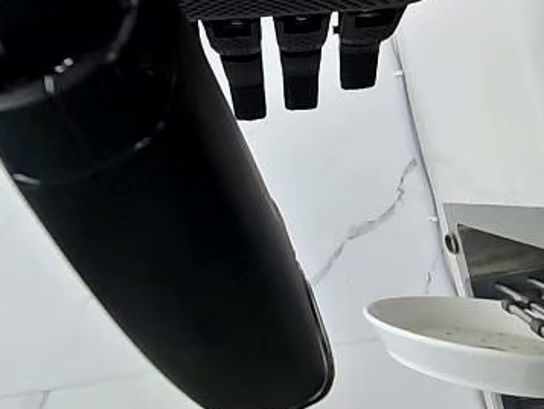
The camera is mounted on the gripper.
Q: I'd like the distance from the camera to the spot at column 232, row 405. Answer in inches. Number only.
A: 3.5
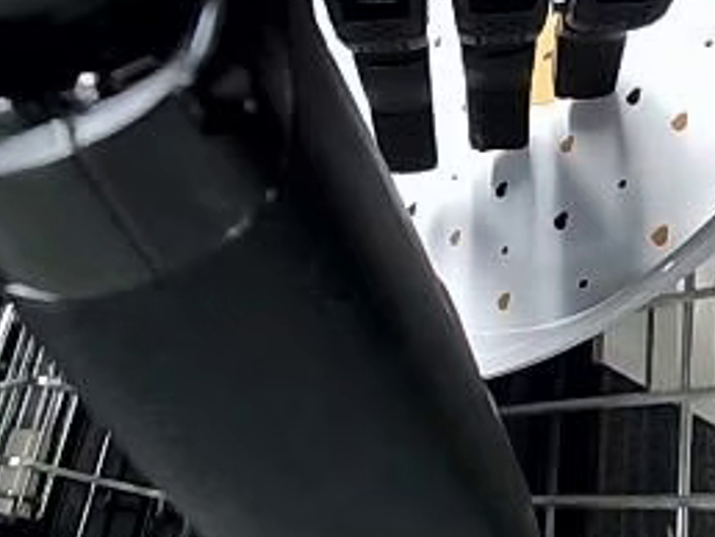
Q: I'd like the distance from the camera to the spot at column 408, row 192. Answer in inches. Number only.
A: 8.1
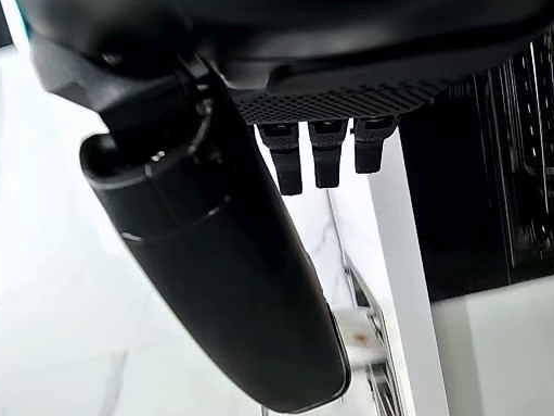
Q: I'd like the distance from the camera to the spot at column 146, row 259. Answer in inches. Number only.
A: 2.4
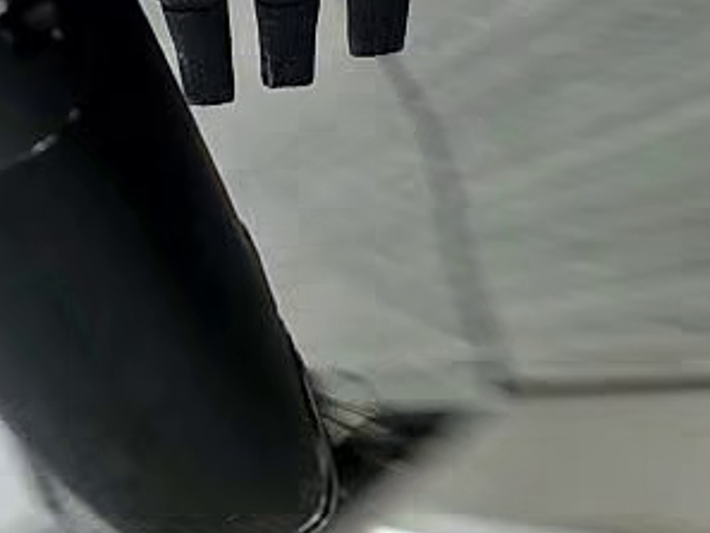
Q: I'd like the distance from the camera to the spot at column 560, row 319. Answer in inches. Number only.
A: 36.5
